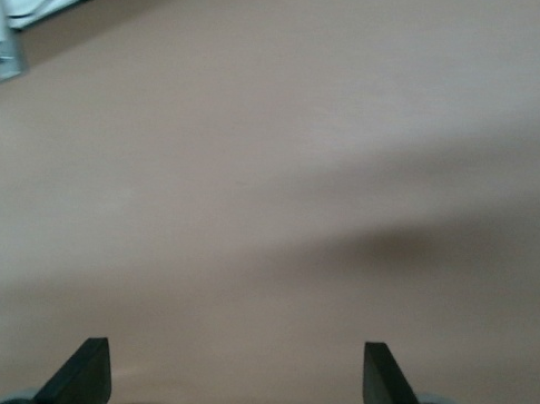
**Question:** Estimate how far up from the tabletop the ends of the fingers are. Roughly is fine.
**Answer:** 9 inches

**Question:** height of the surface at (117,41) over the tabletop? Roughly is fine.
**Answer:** 0 inches

